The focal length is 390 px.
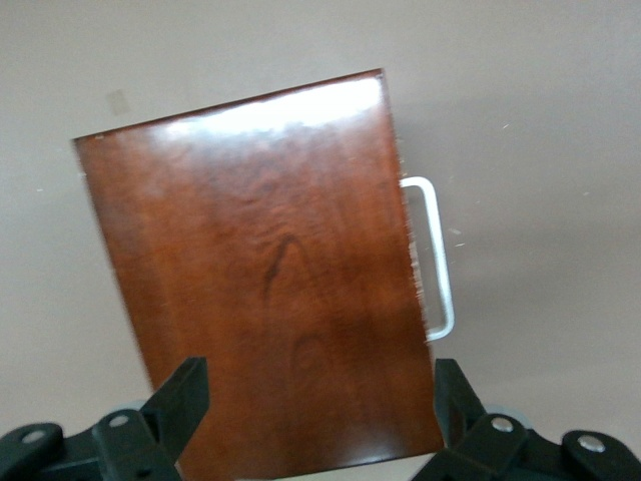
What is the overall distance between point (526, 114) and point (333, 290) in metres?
0.369

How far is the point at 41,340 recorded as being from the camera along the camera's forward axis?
0.579 metres

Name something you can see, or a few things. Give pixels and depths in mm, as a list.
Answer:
- box (259,262): 332 mm

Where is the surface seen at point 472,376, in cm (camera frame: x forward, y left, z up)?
(57.2, -22.0, -19.4)

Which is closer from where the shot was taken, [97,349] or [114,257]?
[114,257]

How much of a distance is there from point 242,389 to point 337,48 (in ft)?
1.369

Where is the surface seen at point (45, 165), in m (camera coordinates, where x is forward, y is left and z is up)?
(0.531, 0.384, 0.109)

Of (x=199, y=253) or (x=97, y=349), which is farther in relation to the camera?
(x=97, y=349)

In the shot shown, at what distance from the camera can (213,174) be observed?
0.319m

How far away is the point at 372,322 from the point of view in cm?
34.1

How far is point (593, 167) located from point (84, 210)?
2.288ft

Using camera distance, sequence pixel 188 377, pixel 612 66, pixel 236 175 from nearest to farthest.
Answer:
pixel 188 377 → pixel 236 175 → pixel 612 66

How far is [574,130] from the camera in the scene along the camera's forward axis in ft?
1.651

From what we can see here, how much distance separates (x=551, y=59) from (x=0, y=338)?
86.6cm

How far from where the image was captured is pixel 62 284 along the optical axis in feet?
1.844

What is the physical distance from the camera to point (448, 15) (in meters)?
0.482

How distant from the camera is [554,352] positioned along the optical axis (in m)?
0.561

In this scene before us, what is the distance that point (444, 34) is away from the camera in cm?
48.6
